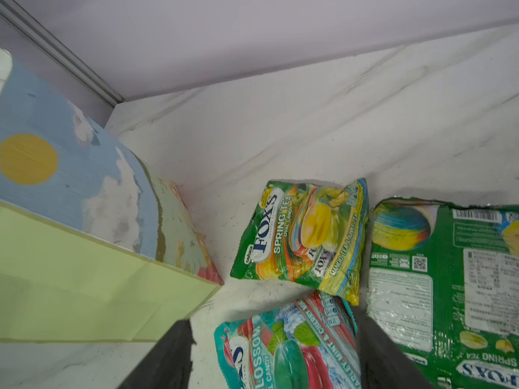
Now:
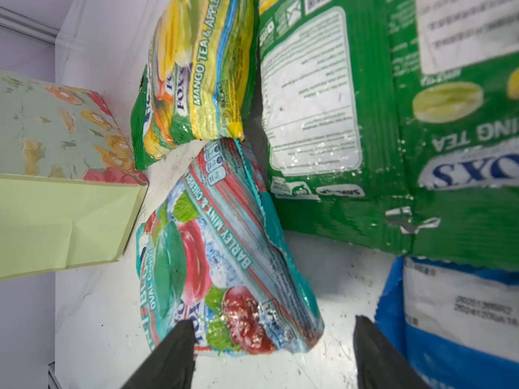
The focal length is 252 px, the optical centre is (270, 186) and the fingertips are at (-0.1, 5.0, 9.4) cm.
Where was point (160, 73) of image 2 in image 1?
[302, 240]
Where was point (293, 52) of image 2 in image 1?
[401, 280]
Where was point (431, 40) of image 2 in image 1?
[470, 314]
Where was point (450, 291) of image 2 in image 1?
out of view
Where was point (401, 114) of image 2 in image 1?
[454, 336]
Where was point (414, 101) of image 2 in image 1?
[460, 333]
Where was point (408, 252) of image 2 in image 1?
out of view
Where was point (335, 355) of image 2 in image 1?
out of view
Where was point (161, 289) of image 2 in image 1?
out of view
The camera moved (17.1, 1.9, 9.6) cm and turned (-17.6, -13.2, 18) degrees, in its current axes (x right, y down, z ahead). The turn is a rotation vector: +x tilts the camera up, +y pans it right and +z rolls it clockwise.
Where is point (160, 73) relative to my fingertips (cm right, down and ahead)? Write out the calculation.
In image 1: (302, 240)
Lens distortion: small
Without the rotation = (302, 240) rotated by (17.6, 13.2, -18) degrees = (366, 141)
Disparity in x = 366 - 160 = 206 px
Pixels from centre = 366 - 270 = 96 px
Depth = (focal length * move right - pixels from centre * move ahead) / disparity = (252 * 17.1 - 96 * 9.6) / 206 = (4309.2 - 921.6) / 206 = 3387.6 / 206 = 16.4 cm
Right of the camera: about -7.2 cm
Down from the camera: about -7.0 cm
From the fingertips = (right, down, depth) - fingertips = (-7.2, -7.0, 16.4) - (-0.1, 5.0, 9.4) = (-7.1, -12.0, 7.0) cm
Between the fingers? no
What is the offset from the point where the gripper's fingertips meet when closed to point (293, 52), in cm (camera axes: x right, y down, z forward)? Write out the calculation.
In image 1: (401, 280)
Lens distortion: small
Without the rotation = (401, 280) rotated by (17.6, 13.2, -18) degrees = (492, 149)
Disparity in x = 492 - 293 = 199 px
Pixels from centre = 492 - 270 = 222 px
Depth = (focal length * move right - pixels from centre * move ahead) / disparity = (252 * 17.1 - 222 * 9.6) / 199 = (4309.2 - 2131.2) / 199 = 2178 / 199 = 10.9 cm
Right of the camera: about 1.0 cm
Down from the camera: about -5.5 cm
From the fingertips = (right, down, depth) - fingertips = (1.0, -5.5, 10.9) - (-0.1, 5.0, 9.4) = (1.1, -10.5, 1.5) cm
Between the fingers? no
